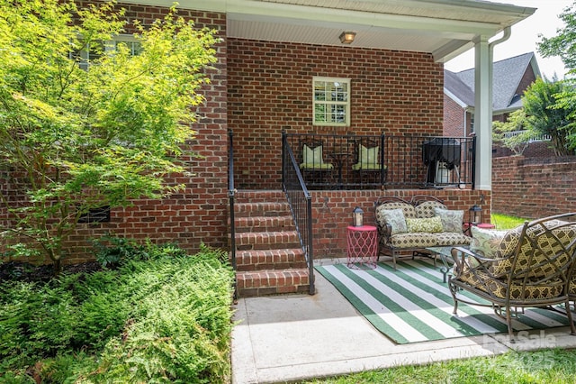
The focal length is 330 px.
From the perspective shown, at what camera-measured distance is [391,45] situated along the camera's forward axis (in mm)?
6566

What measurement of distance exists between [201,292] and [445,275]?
3148 mm

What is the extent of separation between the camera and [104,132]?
331 cm

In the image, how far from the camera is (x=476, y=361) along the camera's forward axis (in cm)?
234

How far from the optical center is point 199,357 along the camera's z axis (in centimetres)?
191

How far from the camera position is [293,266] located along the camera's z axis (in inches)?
158

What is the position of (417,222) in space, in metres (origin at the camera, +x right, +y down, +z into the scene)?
(1.96, 0.46, 5.07)

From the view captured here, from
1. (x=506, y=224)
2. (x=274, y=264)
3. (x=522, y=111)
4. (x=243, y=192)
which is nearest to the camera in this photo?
(x=274, y=264)

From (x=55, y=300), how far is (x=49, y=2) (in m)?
2.52

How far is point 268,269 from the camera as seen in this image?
3980 millimetres

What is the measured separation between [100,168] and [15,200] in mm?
2561

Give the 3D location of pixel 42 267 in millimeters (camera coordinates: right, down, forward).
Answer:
(-2790, 855, 3795)

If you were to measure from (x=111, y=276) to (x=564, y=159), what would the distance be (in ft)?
34.2

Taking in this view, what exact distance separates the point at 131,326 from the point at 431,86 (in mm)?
6970

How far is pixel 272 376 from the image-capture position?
221cm

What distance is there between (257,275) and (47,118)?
2.44 metres

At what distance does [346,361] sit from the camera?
7.78ft

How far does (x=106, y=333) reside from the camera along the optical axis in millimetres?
2301

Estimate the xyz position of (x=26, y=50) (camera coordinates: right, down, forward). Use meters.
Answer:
(-1.99, -1.08, 2.54)

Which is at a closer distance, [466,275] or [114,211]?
[466,275]

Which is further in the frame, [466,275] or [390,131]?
[390,131]

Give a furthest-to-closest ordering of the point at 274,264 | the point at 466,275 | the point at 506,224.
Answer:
the point at 506,224
the point at 274,264
the point at 466,275

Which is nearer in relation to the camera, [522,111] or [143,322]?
[143,322]
